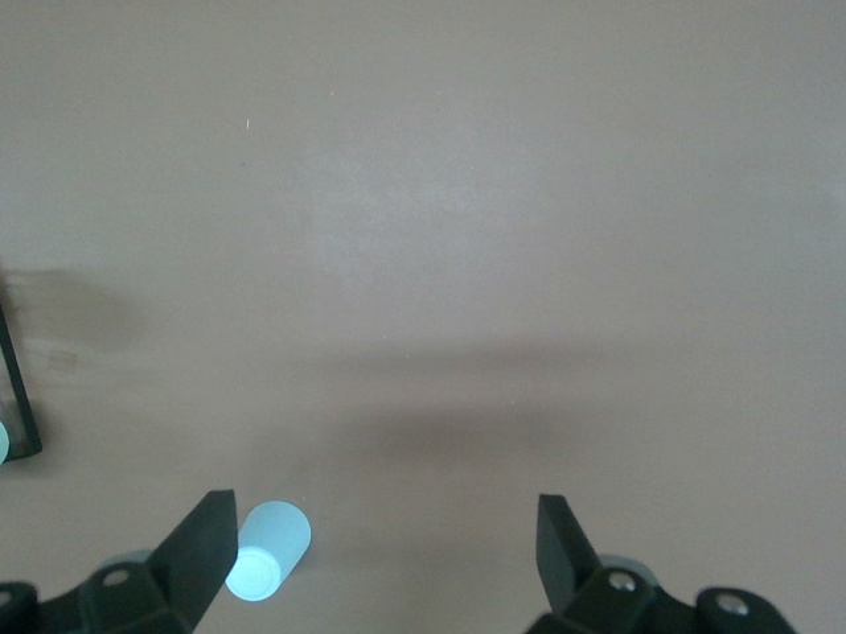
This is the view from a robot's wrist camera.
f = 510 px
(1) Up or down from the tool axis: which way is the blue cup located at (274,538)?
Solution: Down
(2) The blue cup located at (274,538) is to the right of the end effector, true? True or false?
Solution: False
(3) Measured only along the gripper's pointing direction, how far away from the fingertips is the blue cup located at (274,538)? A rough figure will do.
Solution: 33 cm
